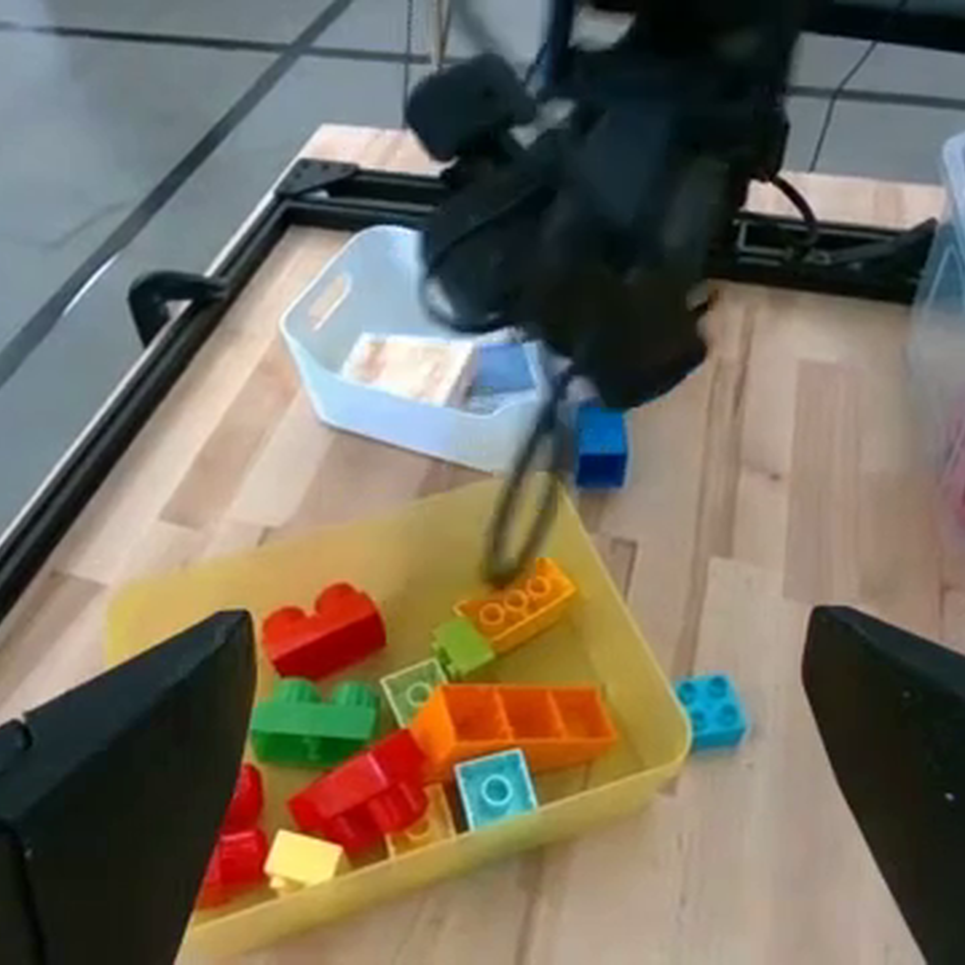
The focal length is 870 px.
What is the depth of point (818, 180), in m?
0.795
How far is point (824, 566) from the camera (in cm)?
52.4
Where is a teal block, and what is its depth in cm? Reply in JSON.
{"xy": [494, 786], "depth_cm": 40.1}
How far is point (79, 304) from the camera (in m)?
2.238
